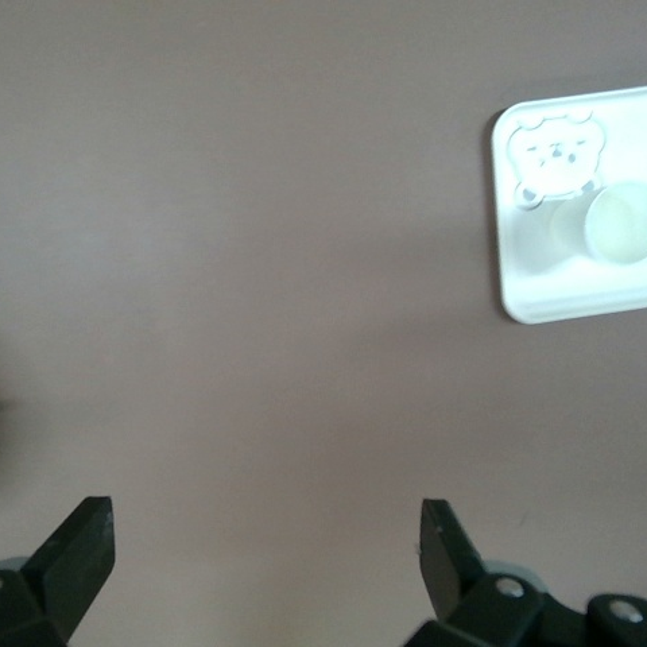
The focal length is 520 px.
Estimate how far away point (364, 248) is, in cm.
53.9
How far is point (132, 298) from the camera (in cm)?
53.8
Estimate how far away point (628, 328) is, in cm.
56.6
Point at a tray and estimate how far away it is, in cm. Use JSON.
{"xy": [560, 148], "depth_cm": 52.8}
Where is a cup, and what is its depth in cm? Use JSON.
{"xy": [616, 225], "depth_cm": 46.8}
